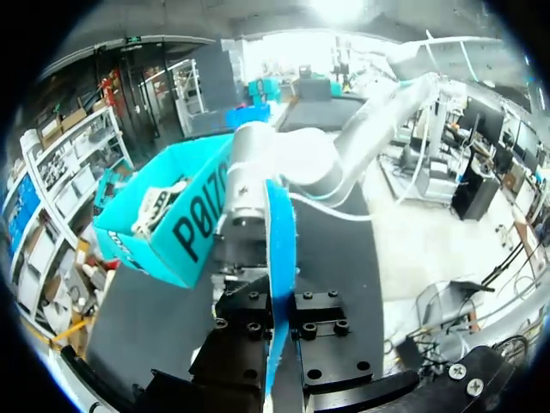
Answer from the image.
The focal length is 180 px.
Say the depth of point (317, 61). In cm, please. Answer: 305 cm
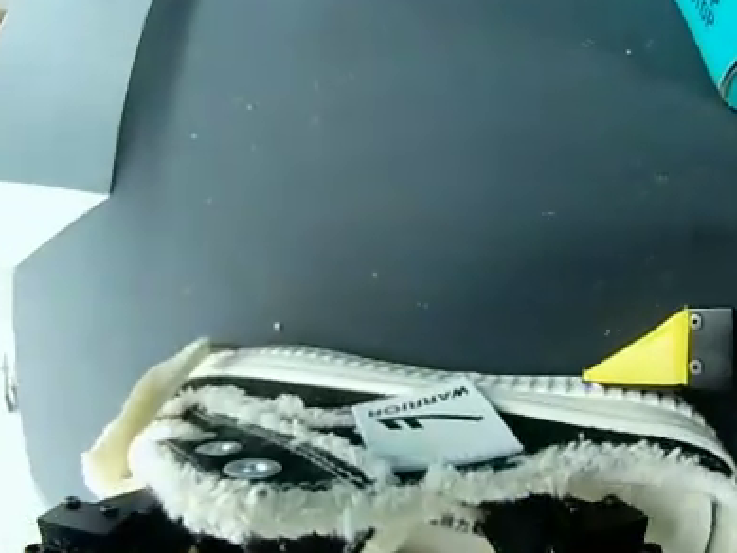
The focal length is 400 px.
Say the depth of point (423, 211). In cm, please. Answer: 15 cm
